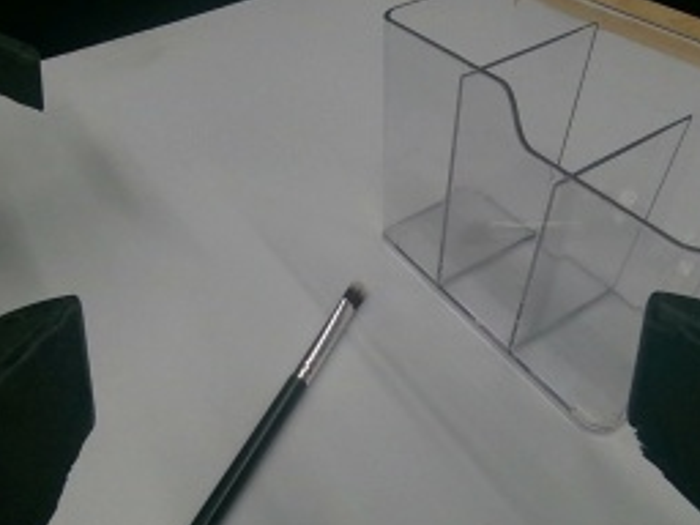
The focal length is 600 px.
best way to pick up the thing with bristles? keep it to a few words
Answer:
grip the dark handle, avoid the bristles
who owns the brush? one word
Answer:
Unknown
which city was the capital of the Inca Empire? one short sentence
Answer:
Cusco was the capital of the Inca Empire.
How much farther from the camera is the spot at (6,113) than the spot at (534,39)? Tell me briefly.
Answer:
Roughly 0.133 m.
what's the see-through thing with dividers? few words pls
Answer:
clear plastic organizer
